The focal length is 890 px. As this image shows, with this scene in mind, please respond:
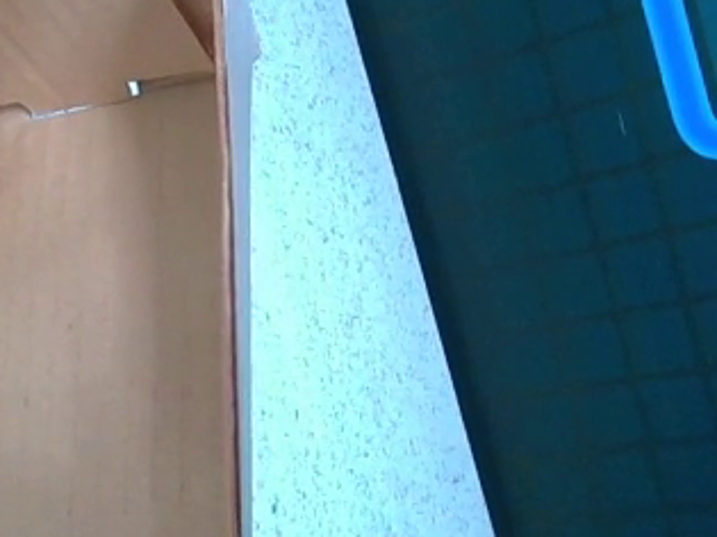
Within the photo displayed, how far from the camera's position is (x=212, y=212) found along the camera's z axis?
13.9 centimetres

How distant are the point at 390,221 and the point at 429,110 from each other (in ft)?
0.25

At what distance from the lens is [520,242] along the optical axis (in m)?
0.52

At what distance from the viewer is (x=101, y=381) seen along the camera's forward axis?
13.4cm

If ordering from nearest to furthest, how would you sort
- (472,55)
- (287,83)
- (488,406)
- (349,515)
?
(349,515) < (287,83) < (472,55) < (488,406)

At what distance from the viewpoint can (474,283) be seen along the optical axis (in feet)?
1.73

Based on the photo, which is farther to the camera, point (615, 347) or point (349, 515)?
point (615, 347)

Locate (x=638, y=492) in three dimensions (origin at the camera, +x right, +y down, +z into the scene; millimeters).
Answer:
(153, 125, 520)

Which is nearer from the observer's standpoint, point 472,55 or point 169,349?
point 169,349

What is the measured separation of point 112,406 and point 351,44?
1.265 feet

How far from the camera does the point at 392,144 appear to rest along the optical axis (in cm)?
52.5

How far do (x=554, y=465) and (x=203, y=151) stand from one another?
0.43 m

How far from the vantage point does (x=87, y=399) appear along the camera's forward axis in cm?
13.4

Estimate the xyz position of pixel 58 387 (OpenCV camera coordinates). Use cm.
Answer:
(-4.7, 1.9, 13.5)

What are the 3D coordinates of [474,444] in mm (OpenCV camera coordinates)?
(67, 104, 542)

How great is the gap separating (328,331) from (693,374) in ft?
0.72

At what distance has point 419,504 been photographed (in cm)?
43.7

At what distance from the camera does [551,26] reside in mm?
488

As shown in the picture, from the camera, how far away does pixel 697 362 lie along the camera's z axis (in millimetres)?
498

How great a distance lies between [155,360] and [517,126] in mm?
398

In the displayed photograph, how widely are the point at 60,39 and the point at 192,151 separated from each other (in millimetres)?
27

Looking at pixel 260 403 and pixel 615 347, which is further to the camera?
pixel 615 347

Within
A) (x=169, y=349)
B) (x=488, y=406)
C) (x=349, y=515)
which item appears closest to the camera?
(x=169, y=349)
